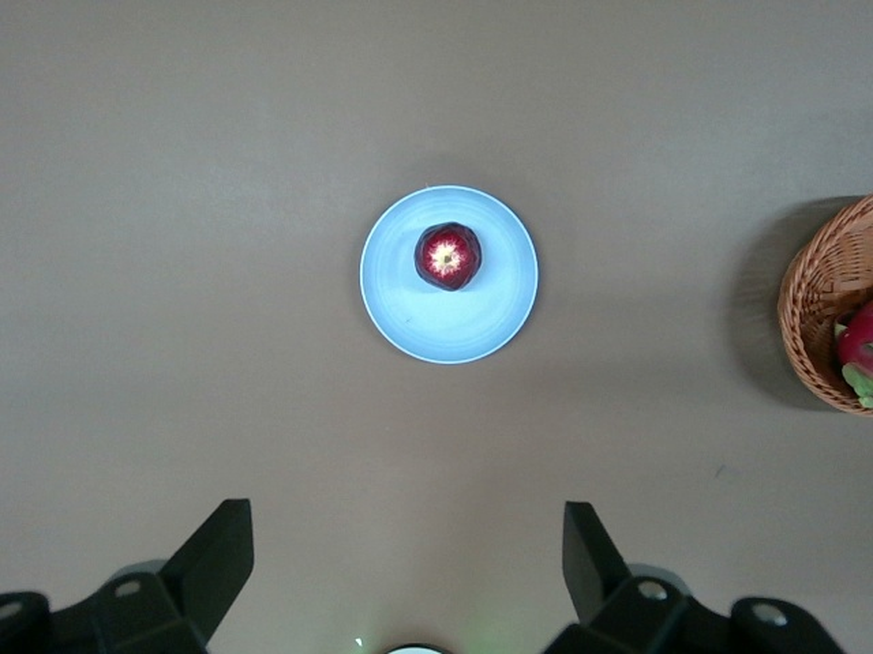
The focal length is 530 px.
Is the brown wicker basket seen at (828, 278)'s pixel x-coordinate less than half the image width?

no

If the brown wicker basket seen at (828, 278) were pushed to the right in the image, would it end up nearer the photo's centre?

no

